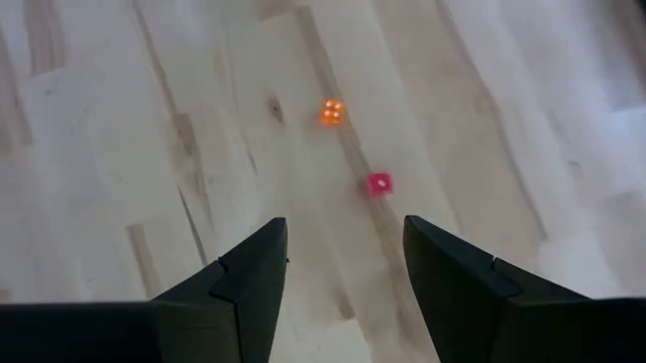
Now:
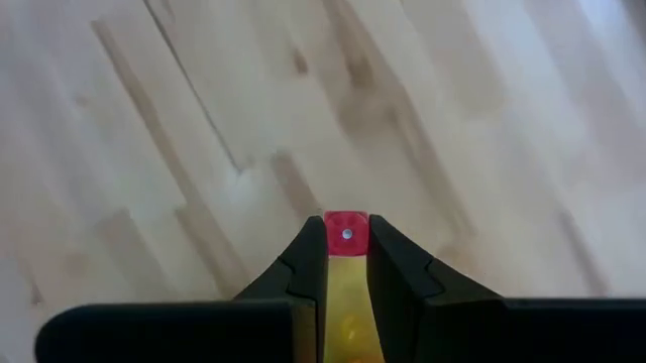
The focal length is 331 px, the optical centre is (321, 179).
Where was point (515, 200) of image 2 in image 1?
out of view
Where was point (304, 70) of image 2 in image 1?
[348, 314]
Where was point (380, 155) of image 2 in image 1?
out of view
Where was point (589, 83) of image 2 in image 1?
out of view
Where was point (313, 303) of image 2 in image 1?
on the gripper
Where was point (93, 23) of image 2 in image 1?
[129, 228]
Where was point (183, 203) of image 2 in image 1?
out of view
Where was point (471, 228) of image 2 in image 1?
out of view
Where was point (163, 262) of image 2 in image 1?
out of view
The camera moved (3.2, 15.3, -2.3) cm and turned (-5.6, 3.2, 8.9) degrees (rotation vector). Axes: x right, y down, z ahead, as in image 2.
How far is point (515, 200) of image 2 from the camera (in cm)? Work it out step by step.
In image 1: out of view, so can't triangulate
Depth by eye ≈ 26.5 cm
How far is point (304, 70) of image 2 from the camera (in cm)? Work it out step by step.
In image 1: (348, 314)
Lens distortion: small
Without the rotation = (348, 314) rotated by (5.6, -3.2, -8.9) degrees = (346, 273)
Shift in y = 273 − 70 = 203 px
Pixels from centre = 273 − 179 = 94 px
Depth = (focal length × move down − pixels from centre × move ahead) / shift = (331 × 15.3 − 94 × (-2.3)) / 203 = (5064.3 − (-216.2)) / 203 = 5280.5 / 203 = 26.0 cm
